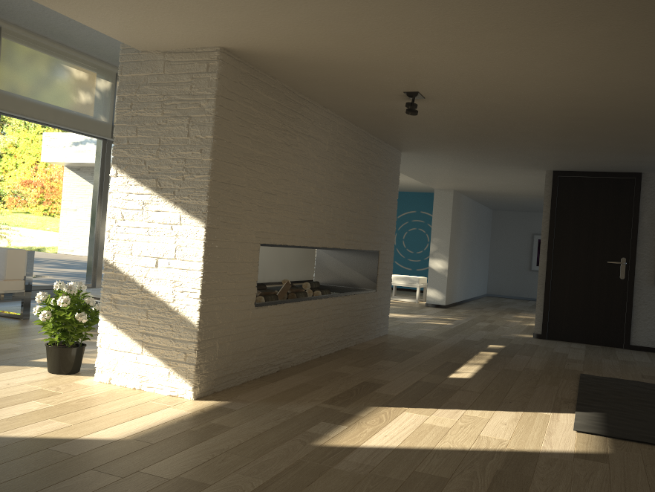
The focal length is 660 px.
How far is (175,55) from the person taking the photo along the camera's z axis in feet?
12.2

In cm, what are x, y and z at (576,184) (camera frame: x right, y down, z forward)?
(285, -70, 763)

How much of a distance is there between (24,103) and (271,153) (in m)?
4.42

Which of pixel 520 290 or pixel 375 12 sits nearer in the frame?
pixel 375 12

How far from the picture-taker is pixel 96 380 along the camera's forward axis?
3855 millimetres

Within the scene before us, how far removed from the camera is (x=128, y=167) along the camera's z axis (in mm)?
3815

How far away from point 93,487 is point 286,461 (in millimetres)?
788

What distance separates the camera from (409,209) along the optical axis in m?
14.6

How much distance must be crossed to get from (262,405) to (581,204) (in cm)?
532

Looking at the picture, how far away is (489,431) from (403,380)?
1213mm

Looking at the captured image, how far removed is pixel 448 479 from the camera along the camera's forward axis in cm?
269

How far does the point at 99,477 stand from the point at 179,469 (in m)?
0.30

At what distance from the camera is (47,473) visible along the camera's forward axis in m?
2.39

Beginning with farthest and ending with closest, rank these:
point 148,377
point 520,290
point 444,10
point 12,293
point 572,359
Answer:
point 520,290 > point 572,359 > point 12,293 > point 148,377 > point 444,10

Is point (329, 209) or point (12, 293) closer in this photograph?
point (329, 209)

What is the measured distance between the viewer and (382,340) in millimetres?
6536

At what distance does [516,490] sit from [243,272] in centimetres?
205

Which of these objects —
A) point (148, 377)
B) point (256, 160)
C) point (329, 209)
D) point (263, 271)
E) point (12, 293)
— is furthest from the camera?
point (263, 271)

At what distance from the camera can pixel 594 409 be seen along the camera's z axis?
4.16m

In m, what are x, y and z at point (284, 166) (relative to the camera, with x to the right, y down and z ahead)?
(-0.29, -0.54, 4.46)

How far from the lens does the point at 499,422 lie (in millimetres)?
3685

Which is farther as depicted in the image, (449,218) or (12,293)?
(449,218)

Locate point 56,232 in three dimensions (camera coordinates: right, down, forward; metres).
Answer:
(-3.33, -0.16, 7.97)
